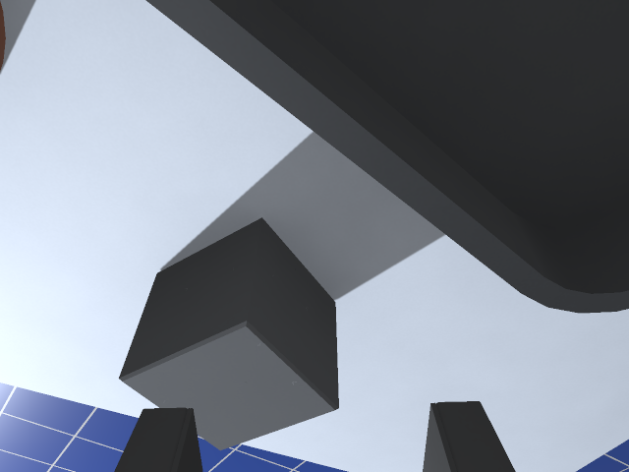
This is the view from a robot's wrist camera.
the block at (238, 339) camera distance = 12.3 cm.
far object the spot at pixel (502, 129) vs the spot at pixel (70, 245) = The spot at pixel (70, 245).
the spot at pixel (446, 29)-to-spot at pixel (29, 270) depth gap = 5.1 cm.
